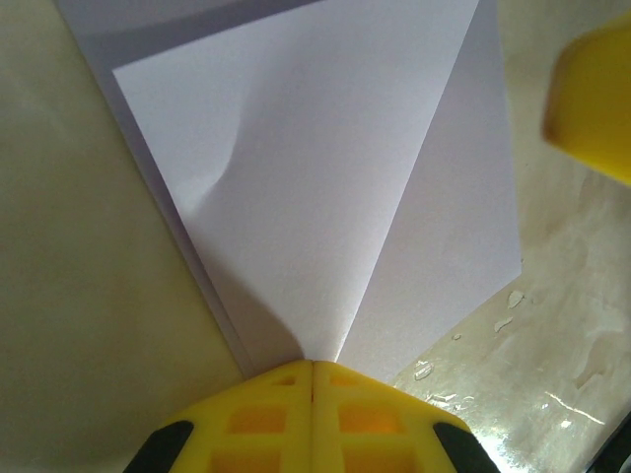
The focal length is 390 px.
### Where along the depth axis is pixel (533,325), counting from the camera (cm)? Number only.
15.0

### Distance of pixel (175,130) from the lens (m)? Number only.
0.067

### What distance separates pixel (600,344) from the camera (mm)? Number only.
191

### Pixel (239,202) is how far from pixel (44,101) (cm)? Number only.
3.4

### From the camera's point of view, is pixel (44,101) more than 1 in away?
yes

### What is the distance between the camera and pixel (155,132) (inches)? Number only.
2.6

